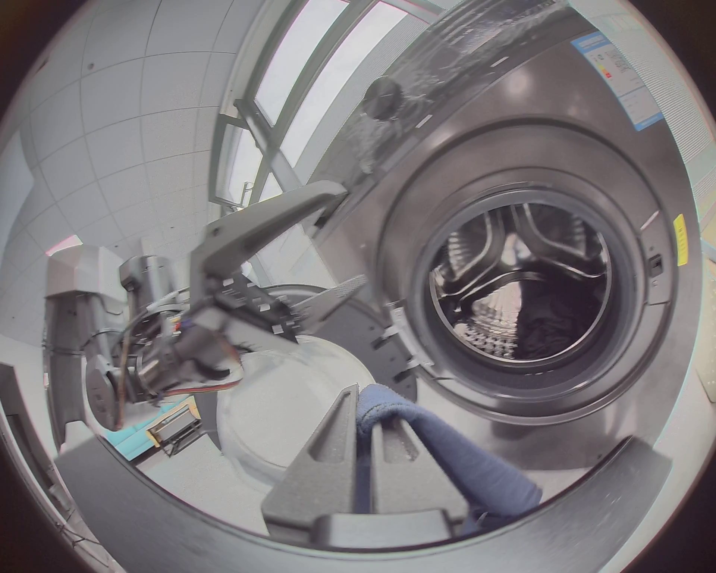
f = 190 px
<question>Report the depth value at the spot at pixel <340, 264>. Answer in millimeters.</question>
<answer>387 millimeters</answer>
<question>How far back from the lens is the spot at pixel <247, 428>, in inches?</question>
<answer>10.7 inches</answer>
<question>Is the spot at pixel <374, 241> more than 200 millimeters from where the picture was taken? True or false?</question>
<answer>true</answer>
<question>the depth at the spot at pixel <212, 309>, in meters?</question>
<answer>0.074 meters</answer>
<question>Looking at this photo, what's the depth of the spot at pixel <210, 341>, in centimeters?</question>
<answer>9.9 centimeters</answer>
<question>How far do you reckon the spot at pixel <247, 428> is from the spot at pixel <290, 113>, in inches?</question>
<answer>74.4 inches</answer>
